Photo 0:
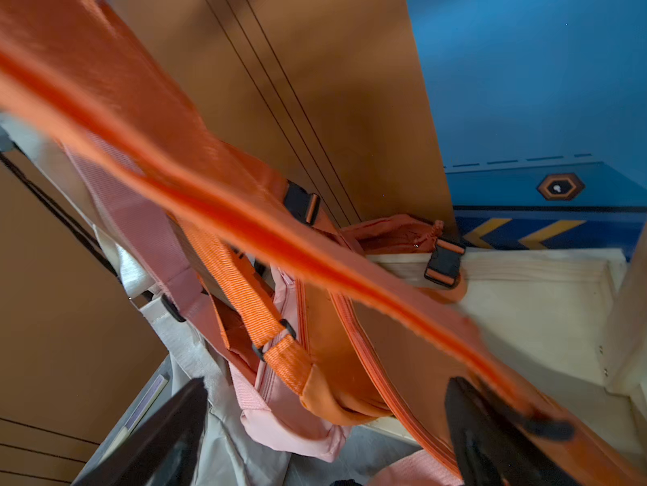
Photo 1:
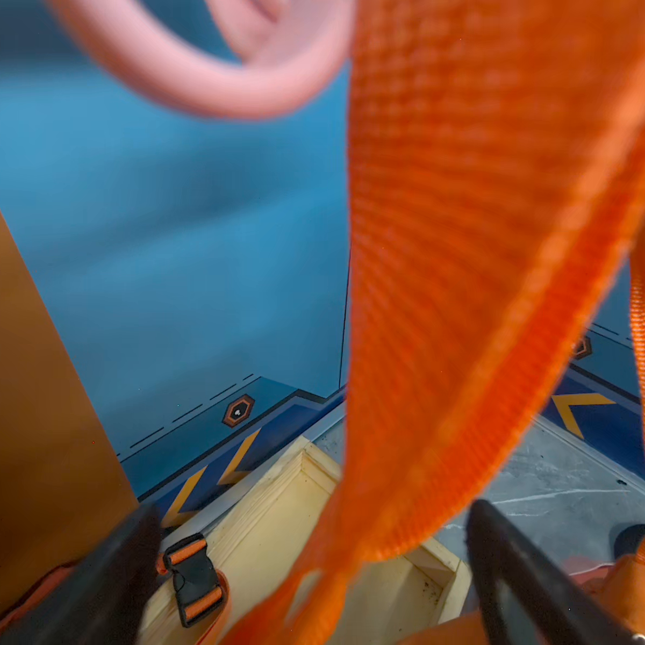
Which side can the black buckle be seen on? Left
